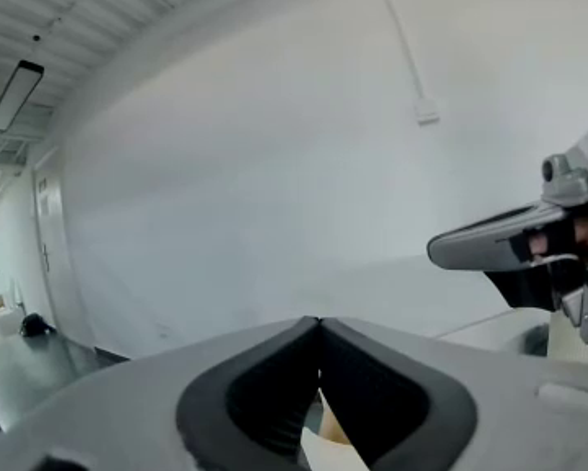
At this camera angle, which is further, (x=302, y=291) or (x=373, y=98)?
(x=302, y=291)

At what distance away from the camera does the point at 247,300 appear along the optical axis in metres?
1.30

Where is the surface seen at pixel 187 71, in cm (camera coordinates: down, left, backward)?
(-97.5, 67.7, -125.2)

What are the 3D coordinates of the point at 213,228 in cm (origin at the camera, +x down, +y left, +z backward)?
(-3.4, 43.6, -131.2)

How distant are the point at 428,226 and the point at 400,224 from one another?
0.12 m

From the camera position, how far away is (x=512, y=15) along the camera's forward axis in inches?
24.05

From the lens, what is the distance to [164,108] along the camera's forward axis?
1346 mm

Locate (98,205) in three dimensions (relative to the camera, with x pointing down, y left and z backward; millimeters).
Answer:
(-196, 1570, -1720)

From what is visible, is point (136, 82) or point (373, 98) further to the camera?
point (136, 82)

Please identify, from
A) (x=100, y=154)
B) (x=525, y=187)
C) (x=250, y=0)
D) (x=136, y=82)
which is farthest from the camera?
(x=100, y=154)

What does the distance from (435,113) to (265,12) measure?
1.07 m

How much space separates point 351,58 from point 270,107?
456mm

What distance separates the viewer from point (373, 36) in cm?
87.4

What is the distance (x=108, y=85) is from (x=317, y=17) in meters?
1.77

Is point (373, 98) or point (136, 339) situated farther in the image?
point (136, 339)

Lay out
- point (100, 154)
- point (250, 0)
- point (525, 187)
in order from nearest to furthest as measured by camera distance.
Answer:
1. point (525, 187)
2. point (250, 0)
3. point (100, 154)

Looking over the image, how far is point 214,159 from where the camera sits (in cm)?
125.1

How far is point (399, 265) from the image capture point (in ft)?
3.27

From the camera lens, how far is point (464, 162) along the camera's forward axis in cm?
84.0

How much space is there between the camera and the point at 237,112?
1164 mm

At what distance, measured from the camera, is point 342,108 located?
0.98 m

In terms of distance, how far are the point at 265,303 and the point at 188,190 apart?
0.75 metres

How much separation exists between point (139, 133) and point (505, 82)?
2.10 metres
